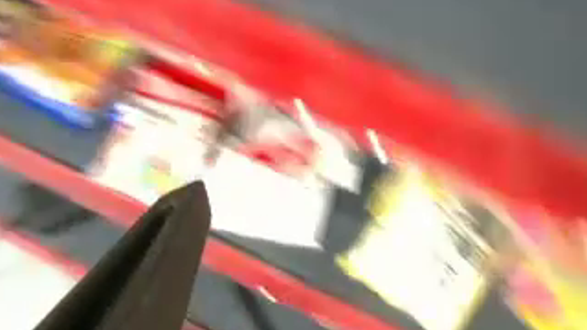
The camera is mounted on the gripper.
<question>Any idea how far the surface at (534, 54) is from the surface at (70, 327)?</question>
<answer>24.5 centimeters</answer>
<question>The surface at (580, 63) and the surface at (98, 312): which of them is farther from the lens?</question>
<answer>the surface at (580, 63)</answer>
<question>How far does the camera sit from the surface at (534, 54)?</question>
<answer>27.1 centimeters</answer>
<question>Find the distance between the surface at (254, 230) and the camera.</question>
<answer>66.0 centimeters</answer>
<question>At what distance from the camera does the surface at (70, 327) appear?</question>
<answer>8.7 centimeters</answer>
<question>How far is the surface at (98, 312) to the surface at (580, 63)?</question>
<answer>24.9 centimeters</answer>
